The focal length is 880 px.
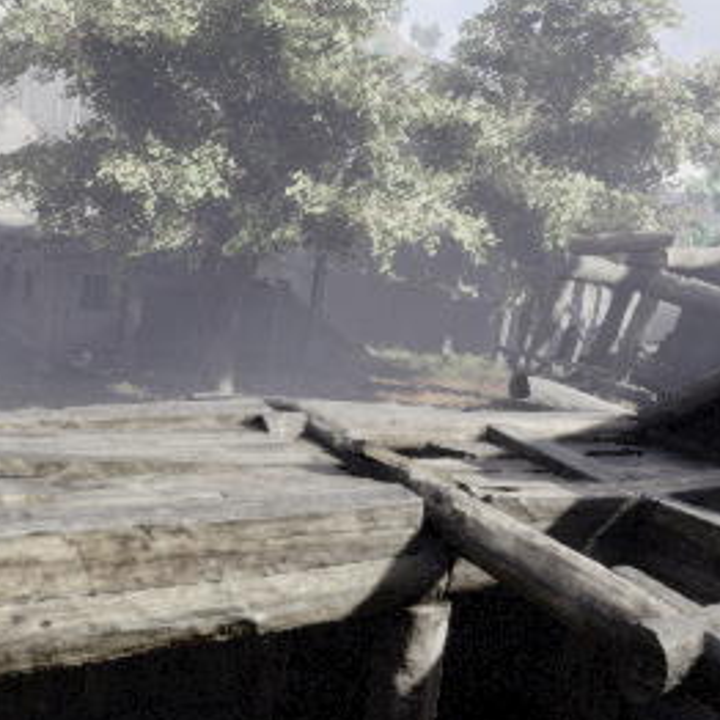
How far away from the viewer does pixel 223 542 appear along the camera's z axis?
540 cm

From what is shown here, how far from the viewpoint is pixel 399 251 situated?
3922cm

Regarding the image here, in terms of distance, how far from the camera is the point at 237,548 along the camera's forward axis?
545 cm

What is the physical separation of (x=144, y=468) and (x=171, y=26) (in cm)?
1447

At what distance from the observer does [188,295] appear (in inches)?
1081

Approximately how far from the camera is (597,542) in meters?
7.06

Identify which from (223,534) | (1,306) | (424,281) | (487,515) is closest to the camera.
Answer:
(223,534)

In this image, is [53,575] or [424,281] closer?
[53,575]

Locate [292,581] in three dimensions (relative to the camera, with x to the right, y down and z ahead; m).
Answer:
(-0.40, 1.43, 5.68)

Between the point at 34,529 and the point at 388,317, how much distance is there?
34729 mm

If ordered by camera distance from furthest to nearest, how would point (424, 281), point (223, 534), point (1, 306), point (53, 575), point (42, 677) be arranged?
point (424, 281) → point (1, 306) → point (42, 677) → point (223, 534) → point (53, 575)

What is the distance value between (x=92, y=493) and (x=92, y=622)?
1.07 m

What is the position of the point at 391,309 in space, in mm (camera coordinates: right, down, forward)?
(1641, -2128, 39368)

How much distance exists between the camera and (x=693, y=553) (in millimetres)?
6620

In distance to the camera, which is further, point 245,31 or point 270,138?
point 270,138

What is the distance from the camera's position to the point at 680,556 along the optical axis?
6.75 meters

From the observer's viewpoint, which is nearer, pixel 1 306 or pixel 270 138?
pixel 270 138

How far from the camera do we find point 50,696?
797 cm

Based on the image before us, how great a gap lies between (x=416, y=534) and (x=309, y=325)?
23631 millimetres

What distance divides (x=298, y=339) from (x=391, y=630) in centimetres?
2608

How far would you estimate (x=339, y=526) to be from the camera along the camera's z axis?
19.0 ft

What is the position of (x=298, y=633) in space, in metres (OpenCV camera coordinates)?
(-0.58, 2.82, 9.04)

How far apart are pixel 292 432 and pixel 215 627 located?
2715 millimetres
